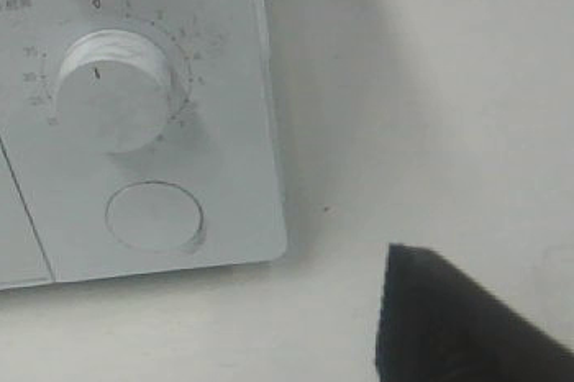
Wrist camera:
Relative to the gripper, is the smaller timer knob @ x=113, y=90 positioned on the left or the right in this image? -> left
Would the round button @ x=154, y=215 have to shift to the right or to the left to be centred horizontally in the shot? -> right
For reaching the round button, does the smaller timer knob go up or down in the picture? -> down
Looking at this image, if the gripper moves 8.2 cm forward, will the fingertips travel beyond the round button? Answer yes or no. -> no
